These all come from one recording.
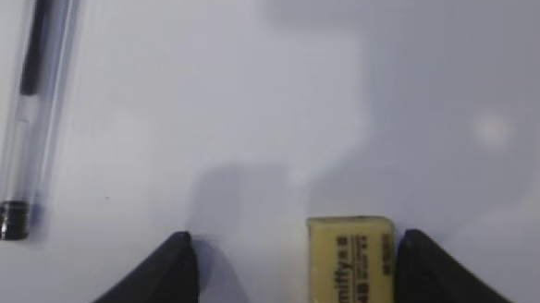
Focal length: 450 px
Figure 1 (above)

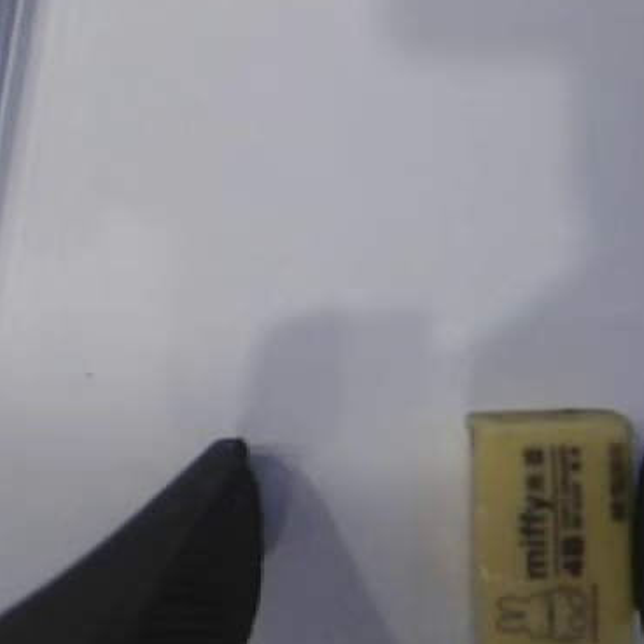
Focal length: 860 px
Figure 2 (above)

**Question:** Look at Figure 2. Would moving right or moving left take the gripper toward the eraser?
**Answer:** right

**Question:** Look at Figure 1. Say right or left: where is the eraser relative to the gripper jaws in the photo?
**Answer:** right

